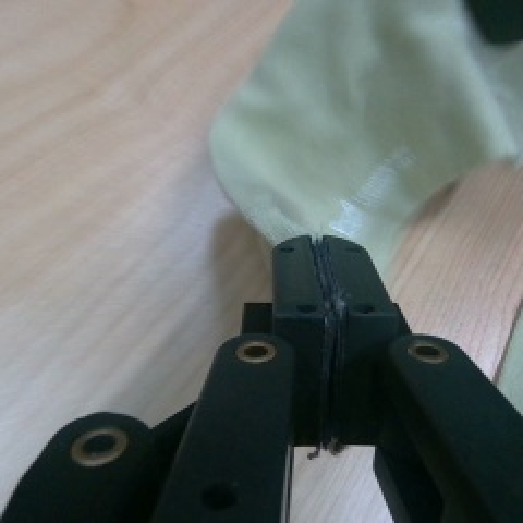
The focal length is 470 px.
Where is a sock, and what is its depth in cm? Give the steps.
Pixel: (380, 103)
Opposite edges: (246, 82), (484, 161)
Span in pixels = sqrt((484 - 246)**2 + (161 - 82)**2) = 251 px
Physical span ~ 8.1 cm
Depth = focal length * physical span / span in pixels = 470 * 8.1 / 251 = 15.2 cm
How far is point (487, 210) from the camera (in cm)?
19.3
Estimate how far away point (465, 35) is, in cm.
13.6
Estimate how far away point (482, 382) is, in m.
0.067
